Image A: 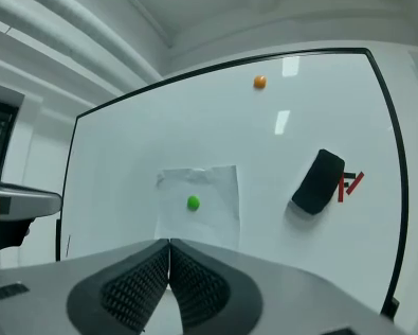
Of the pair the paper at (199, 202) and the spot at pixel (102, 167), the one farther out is the spot at pixel (102, 167).
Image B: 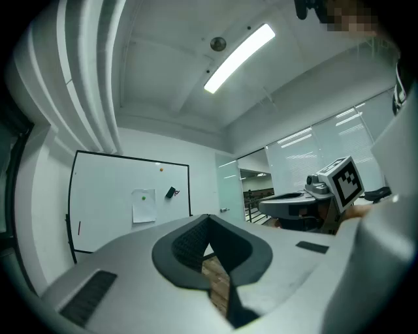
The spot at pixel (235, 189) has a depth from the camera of 2.68m.
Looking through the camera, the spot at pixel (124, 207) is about 0.67m away.
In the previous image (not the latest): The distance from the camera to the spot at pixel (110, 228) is 0.45m.
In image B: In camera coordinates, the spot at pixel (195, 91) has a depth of 1.90m.
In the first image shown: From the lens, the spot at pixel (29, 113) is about 0.50m away.
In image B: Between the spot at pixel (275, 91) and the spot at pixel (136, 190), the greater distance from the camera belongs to the spot at pixel (275, 91).
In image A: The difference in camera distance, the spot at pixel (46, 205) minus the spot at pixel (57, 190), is -0.58m.
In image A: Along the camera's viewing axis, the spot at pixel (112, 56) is 0.70m out.
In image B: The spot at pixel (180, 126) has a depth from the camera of 2.34m.
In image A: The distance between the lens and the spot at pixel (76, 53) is 0.52m.
